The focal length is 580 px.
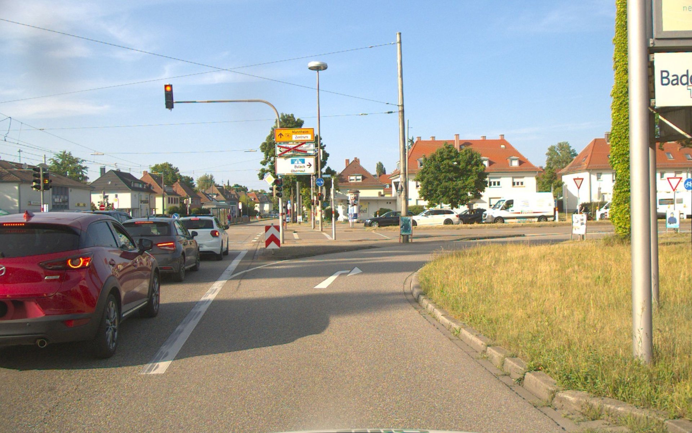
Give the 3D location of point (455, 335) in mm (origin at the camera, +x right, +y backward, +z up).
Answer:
(1327, -7443, -1491)

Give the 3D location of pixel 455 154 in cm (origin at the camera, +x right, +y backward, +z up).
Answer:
(1256, -7055, 674)

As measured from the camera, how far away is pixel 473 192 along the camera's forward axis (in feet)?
233

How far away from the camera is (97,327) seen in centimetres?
587

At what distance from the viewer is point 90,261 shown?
6.02 meters

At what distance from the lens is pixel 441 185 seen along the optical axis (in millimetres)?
68274

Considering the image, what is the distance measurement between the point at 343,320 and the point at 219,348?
85.3 inches

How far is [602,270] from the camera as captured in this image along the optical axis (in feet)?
37.1

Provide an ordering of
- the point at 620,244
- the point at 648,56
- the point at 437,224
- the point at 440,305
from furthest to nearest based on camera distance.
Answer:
the point at 437,224 > the point at 620,244 > the point at 440,305 > the point at 648,56

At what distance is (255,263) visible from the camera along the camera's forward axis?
17955 mm

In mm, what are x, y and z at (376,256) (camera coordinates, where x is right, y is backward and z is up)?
(883, -20418, -1456)

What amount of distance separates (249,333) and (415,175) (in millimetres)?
65809

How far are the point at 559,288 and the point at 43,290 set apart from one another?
813cm

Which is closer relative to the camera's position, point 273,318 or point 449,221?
point 273,318

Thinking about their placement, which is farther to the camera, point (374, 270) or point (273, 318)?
point (374, 270)

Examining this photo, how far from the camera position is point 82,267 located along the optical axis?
5.88 m

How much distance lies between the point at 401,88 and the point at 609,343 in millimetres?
23783

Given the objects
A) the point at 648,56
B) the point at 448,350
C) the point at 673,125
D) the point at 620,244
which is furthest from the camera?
the point at 620,244

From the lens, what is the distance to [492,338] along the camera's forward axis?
669 cm

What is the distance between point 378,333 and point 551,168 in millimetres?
67558

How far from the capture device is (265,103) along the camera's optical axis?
95.2 ft

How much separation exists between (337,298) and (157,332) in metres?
3.68

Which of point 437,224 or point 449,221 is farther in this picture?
point 449,221
